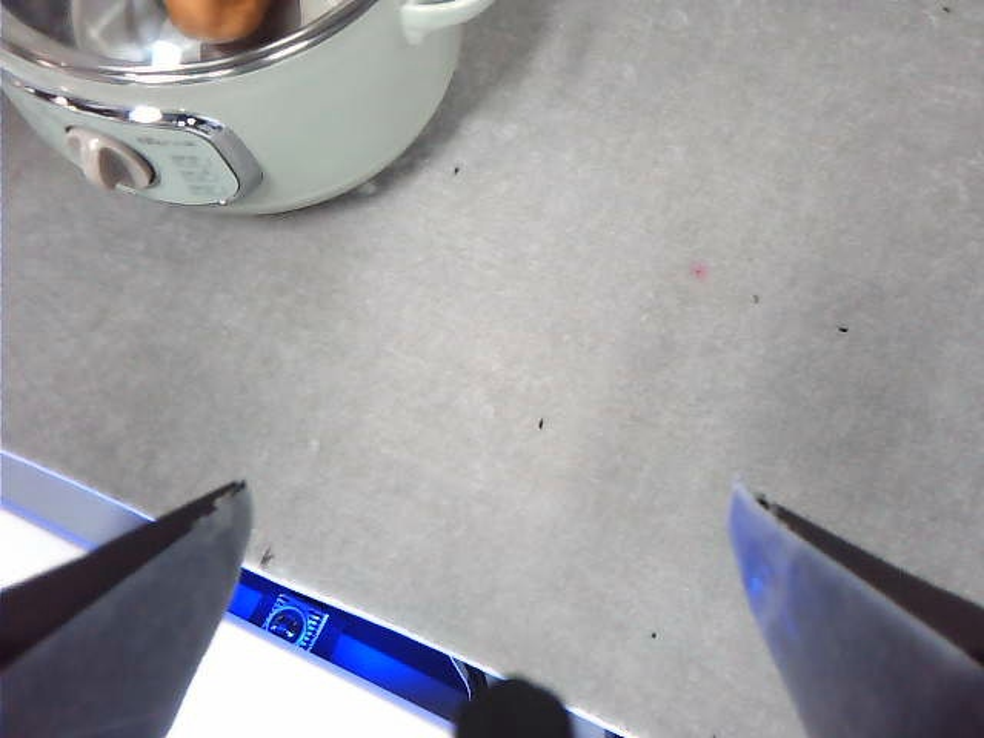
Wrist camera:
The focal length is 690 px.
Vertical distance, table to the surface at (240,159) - 4 inches
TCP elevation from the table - 10 inches
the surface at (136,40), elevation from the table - 4 inches
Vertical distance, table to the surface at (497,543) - 0 inches
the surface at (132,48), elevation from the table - 4 inches
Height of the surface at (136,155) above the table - 4 inches
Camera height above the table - 15 inches
